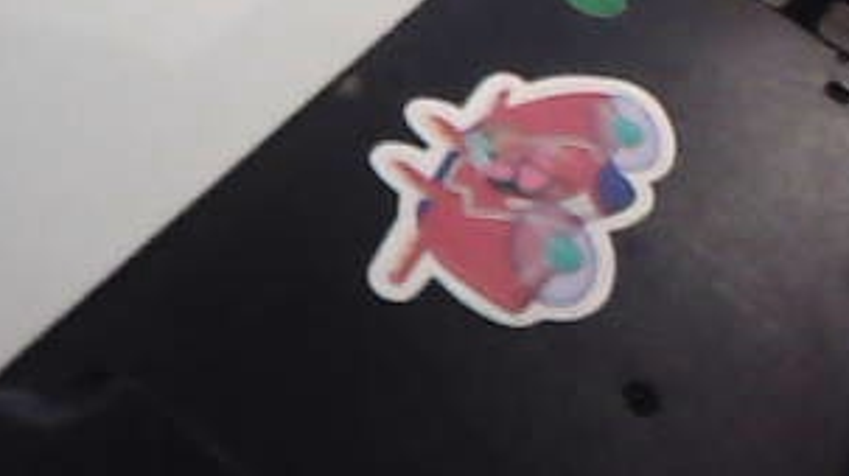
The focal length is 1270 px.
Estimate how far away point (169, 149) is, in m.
0.18
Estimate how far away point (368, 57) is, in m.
0.17
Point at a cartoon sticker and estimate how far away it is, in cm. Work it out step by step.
Pixel: (528, 172)
Endpoints: (397, 196), (652, 204)
Size in the image = sqrt((652 - 397)^2 + (204 - 196)^2) = 255 px
True size ≈ 3.4 cm
Depth = focal length * true size / size in the image = 1270 * 3.4 / 255 = 16.9 cm
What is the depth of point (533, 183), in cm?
16.1
